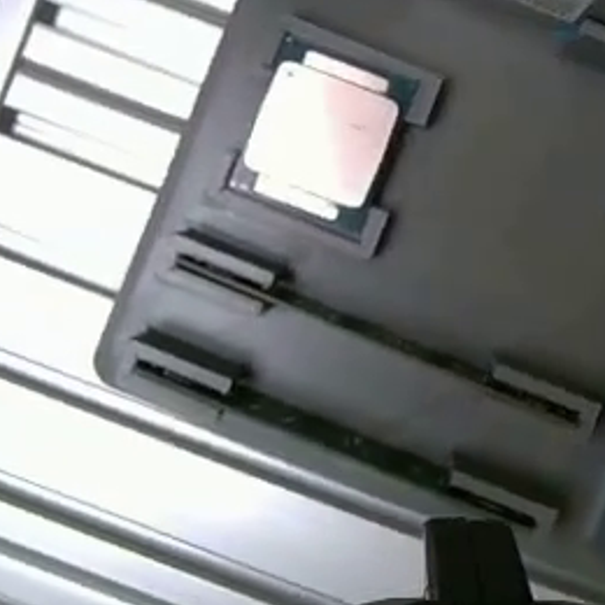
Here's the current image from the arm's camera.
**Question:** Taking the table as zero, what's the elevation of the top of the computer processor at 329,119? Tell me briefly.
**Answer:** The top of the computer processor at 329,119 is 1.0 inches above the table.

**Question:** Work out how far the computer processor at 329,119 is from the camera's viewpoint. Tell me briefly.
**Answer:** The computer processor at 329,119 is at a depth of 11.6 inches.

